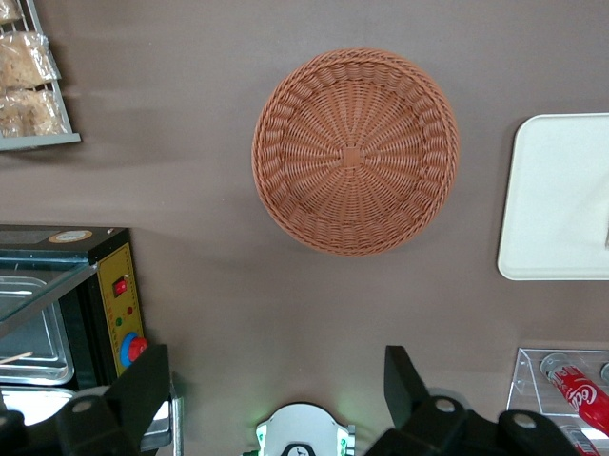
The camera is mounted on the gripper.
Q1. How far back from the lens is the empty basket at x=355, y=151?
A1. roughly 55.7 cm

Q2. please estimate depth for the spot at x=571, y=161
A2. roughly 55.4 cm

Q3. Is the tray at x=560, y=190 set back farther from the camera than the spot at x=189, y=324?
A3. no

